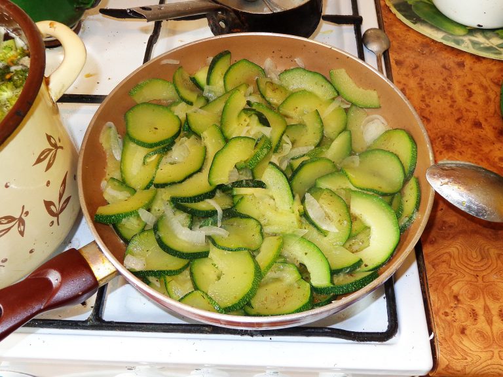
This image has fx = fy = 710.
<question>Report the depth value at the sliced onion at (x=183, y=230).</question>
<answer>approximately 56.6 cm</answer>
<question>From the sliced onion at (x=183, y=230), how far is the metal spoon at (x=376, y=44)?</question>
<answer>approximately 30.2 cm</answer>
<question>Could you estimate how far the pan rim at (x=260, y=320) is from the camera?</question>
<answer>approximately 50.7 cm</answer>
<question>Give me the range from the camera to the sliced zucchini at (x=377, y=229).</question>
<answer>approximately 57.0 cm</answer>
